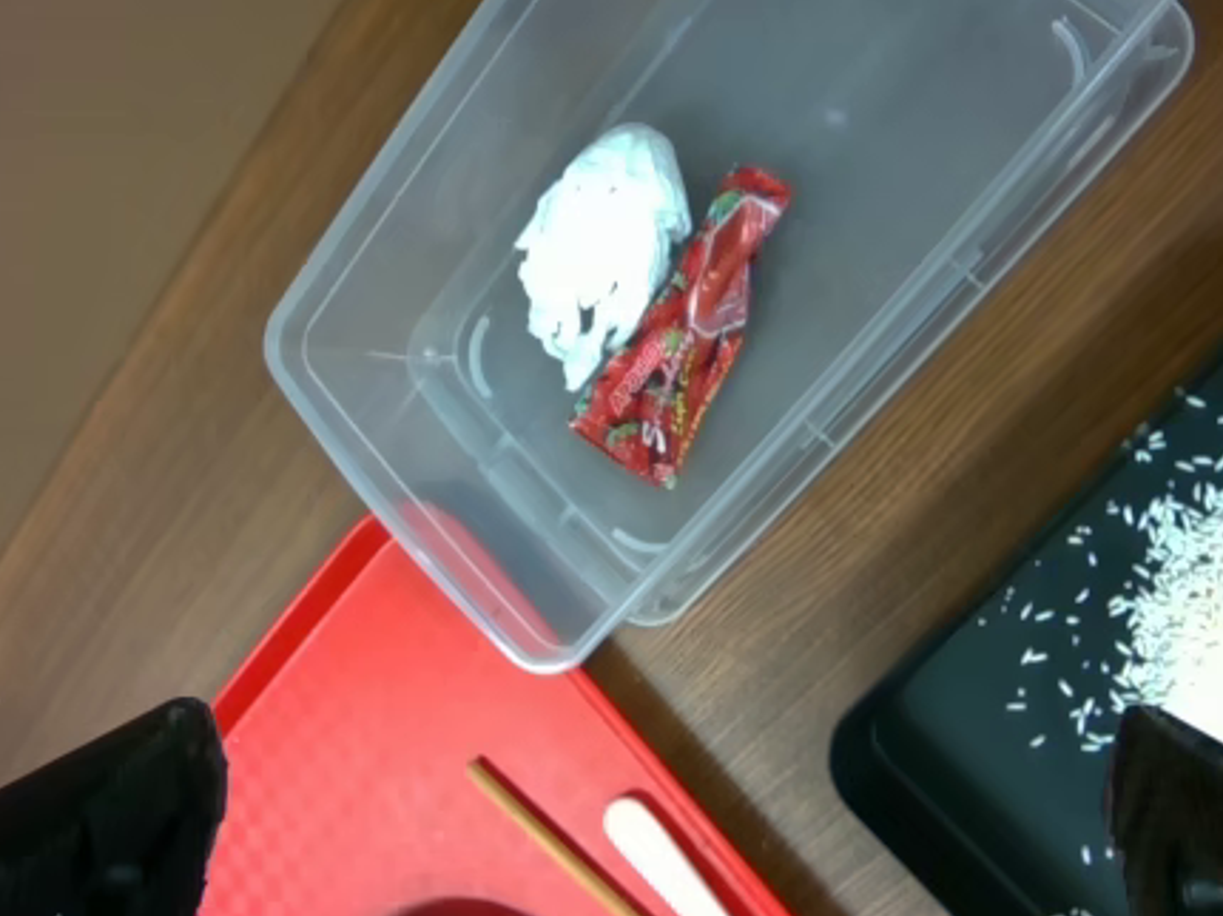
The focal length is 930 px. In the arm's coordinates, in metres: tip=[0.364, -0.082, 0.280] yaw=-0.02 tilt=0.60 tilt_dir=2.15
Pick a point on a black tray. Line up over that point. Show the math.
Black tray: at (976, 800)
Going straight down, the gripper lands at: (930, 538)
Error right in the image ~ 0.016 m
Error up in the image ~ -0.101 m
Image right, in the arm's axes = (cos(yaw), sin(yaw)) = (cos(-0.02), sin(-0.02)) = (1.000, -0.020)
Image up, in the arm's axes = (-sin(yaw), cos(yaw)) = (0.020, 1.000)
Move = error right * image right + error up * image up = 0.016 * (1.000, -0.020) + (-0.101) * (0.020, 1.000) = (0.014, -0.101) m
Goal = tip + move = (0.364, -0.082) + (0.014, -0.101) = (0.378, -0.183) m
Distance to move = sqrt(0.014**2 + (-0.101)**2) = 0.102 m
Lined up already (within 0.02 m)? 0.102 >= 0.02, so no
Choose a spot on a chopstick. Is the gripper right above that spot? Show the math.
Chopstick: at (578, 869)
Going straight down, the gripper lands at: (930, 538)
Error right in the image ~ -0.153 m
Error up in the image ~ -0.153 m
Image right, in the arm's axes = (cos(yaw), sin(yaw)) = (cos(-0.02), sin(-0.02)) = (1.000, -0.020)
Image up, in the arm's axes = (-sin(yaw), cos(yaw)) = (0.020, 1.000)
Move = error right * image right + error up * image up = -0.153 * (1.000, -0.020) + (-0.153) * (0.020, 1.000) = (-0.156, -0.150) m
Goal = tip + move = (0.364, -0.082) + (-0.156, -0.150) = (0.208, -0.232) m
Distance to move = sqrt((-0.156)**2 + (-0.150)**2) = 0.216 m
Lined up (within 0.02 m)? 0.216 >= 0.02, so no
